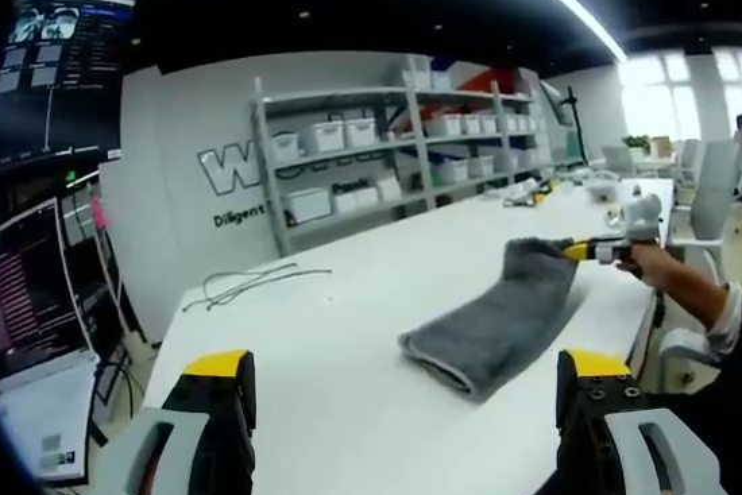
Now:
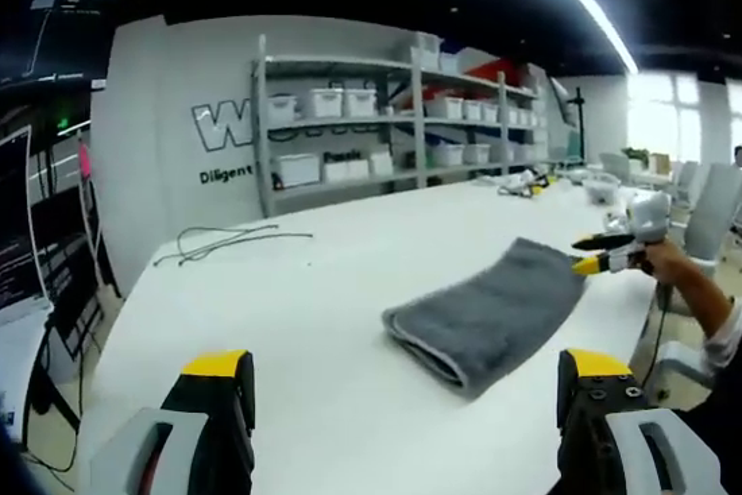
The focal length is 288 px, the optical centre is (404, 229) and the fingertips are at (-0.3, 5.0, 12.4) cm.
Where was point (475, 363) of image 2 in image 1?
[480, 372]
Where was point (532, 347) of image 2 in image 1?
[533, 351]
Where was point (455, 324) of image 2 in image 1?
[462, 339]
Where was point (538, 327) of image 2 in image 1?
[539, 331]
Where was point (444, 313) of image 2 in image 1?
[453, 331]
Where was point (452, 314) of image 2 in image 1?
[460, 331]
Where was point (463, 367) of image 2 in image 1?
[470, 376]
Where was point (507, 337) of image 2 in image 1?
[510, 345]
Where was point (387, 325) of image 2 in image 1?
[404, 347]
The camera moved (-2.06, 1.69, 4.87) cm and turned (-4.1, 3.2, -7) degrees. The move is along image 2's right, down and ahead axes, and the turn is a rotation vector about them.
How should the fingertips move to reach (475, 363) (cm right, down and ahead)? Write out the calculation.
Match in image 1: (480, 372)
Lens distortion: significant, but it mostly cancels in the depth
Corrected for the turn = (480, 372) rotated by (4.1, -3.2, 7) degrees = (445, 353)
Disparity in x = 445 - 475 = -30 px
Pixels from centre = 445 - 404 = 41 px
Depth = (focal length * move right - pixels from centre * move ahead) / disparity = (288 * (-2.06) - 41 * 4.87) / (-30) = (-593.28 - 199.67) / (-30) = -792.95 / (-30) = 26.4 cm
Right of the camera: about 7.2 cm
Down from the camera: about 13.7 cm
Offset = (right, down, depth) - fingertips = (7.2, 13.7, 26.4) - (-0.3, 5.0, 12.4) = (7.5, 8.7, 14.0) cm
Between the fingers? no
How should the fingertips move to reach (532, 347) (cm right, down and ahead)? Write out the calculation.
Match in image 1: (533, 351)
Lens distortion: significant, but it mostly cancels in the depth
Corrected for the turn = (533, 351) rotated by (4.1, -3.2, 7) degrees = (497, 338)
Disparity in x = 497 - 532 = -35 px
Pixels from centre = 497 - 404 = 93 px
Depth = (focal length * move right - pixels from centre * move ahead) / disparity = (288 * (-2.06) - 93 * 4.87) / (-35) = (-593.28 - 452.91) / (-35) = -1046.19 / (-35) = 29.9 cm
Right of the camera: about 15.3 cm
Down from the camera: about 14.2 cm
Offset = (right, down, depth) - fingertips = (15.3, 14.2, 29.9) - (-0.3, 5.0, 12.4) = (15.6, 9.2, 17.5) cm
Between the fingers? no
